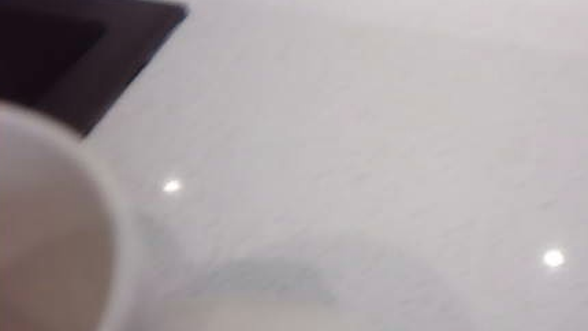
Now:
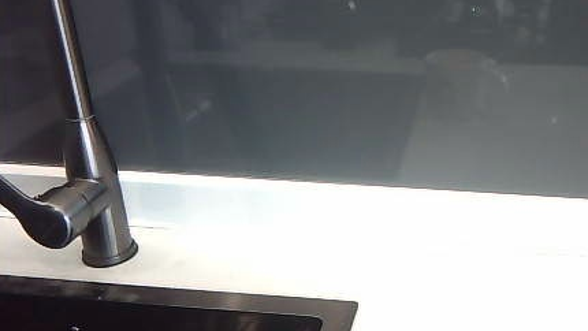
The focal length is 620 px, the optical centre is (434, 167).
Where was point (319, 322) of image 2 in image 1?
[99, 29]
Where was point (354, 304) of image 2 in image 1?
[179, 10]
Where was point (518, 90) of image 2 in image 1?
out of view
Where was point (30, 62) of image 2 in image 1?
out of view
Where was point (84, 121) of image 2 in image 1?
out of view
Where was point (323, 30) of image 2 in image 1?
out of view
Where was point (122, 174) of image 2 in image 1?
out of view
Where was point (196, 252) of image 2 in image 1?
out of view
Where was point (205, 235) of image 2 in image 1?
out of view
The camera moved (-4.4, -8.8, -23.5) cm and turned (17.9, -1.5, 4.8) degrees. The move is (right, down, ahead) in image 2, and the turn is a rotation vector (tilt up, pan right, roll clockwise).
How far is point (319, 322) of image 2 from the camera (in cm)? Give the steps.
Same point in image 1: (99, 29)
Lens distortion: small
Corrected for the turn = (99, 29) rotated by (-17.9, 1.5, -4.8) degrees = (122, 252)
Disparity in x = 122 - 319 = -197 px
Pixels from centre = 122 - 434 = -312 px
Depth = (focal length · move right - pixels from centre · move ahead) / disparity = (620 · (-4.4) - (-312) · (-23.5)) / (-197) = (-2728 - 7332) / (-197) = -10060 / (-197) = 51.1 cm
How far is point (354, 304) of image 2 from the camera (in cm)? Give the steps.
Same point in image 1: (179, 10)
Lens distortion: small
Corrected for the turn = (179, 10) rotated by (-17.9, 1.5, -4.8) degrees = (200, 228)
Disparity in x = 200 - 354 = -154 px
Pixels from centre = 200 - 434 = -234 px
Depth = (focal length · move right - pixels from centre · move ahead) / disparity = (620 · (-4.4) - (-234) · (-23.5)) / (-154) = (-2728 - 5499) / (-154) = -8227 / (-154) = 53.4 cm
